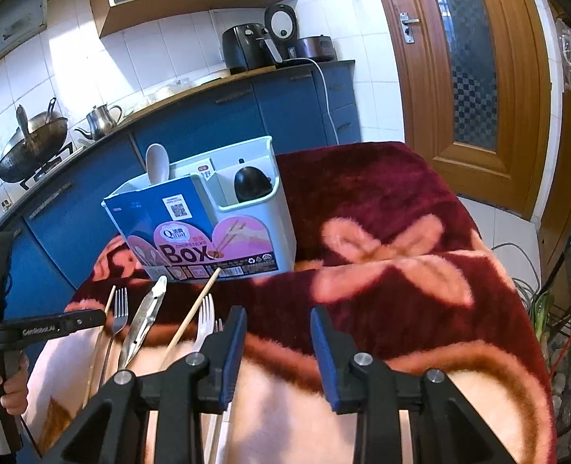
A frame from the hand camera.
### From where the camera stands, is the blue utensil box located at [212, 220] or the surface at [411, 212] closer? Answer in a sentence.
The blue utensil box located at [212, 220] sits closer.

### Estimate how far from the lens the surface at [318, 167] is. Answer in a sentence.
The depth is 15.9 in.

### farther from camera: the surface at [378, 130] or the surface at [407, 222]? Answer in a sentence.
The more distant is the surface at [378, 130].

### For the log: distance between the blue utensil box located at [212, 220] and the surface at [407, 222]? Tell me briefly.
Close to 8.0 in.

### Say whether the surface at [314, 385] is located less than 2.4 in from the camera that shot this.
No.

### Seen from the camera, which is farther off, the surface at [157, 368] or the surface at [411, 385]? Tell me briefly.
Looks like the surface at [157, 368].

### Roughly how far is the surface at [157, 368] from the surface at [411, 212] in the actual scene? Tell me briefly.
Estimated: 11.9 in.

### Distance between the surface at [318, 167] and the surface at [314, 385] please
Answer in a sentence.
I get 13.3 in.

